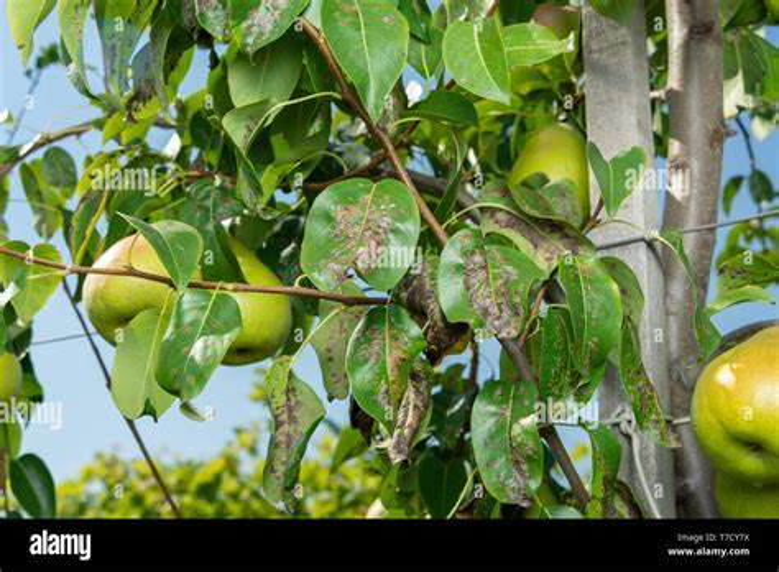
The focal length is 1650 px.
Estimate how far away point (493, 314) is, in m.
0.865
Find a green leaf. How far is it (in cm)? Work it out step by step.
Location: (288, 428)
Edge pixels: (280, 500), (290, 357)
Span in the image = √((290 − 280)² + (500 − 357)²) = 143 px
True span ≈ 8.0 cm
Distance from the camera = focal length × true span ÷ span in the image = 1650 × 8.0 ÷ 143 = 92.3 cm
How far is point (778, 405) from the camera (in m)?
0.922
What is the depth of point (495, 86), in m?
0.868
